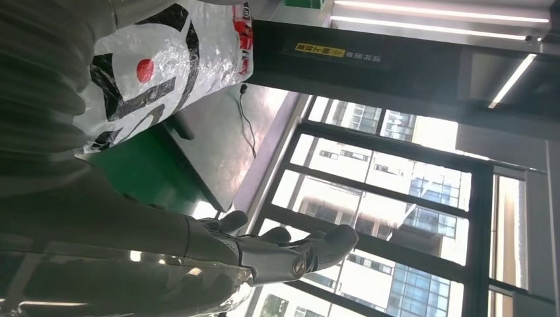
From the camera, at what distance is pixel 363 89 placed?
49.6cm

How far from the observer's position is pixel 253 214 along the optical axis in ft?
9.008
